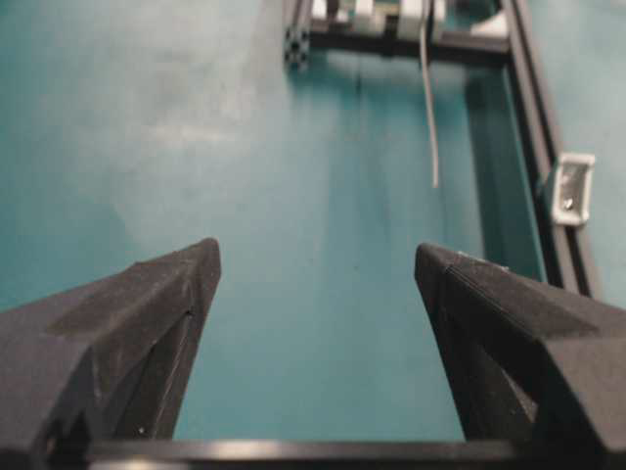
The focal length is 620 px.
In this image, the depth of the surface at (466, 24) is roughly five hundred thirty-three millimetres.
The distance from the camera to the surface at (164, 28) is five hundred nine millimetres.
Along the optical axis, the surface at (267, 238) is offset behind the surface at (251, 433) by seventy-eight millimetres.
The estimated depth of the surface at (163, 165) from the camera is four hundred two millimetres.
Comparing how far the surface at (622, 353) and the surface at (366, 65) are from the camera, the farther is the surface at (366, 65).
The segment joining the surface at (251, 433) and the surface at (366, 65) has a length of three hundred seven millimetres.
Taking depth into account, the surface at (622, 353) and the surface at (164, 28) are four hundred eighty-four millimetres apart.
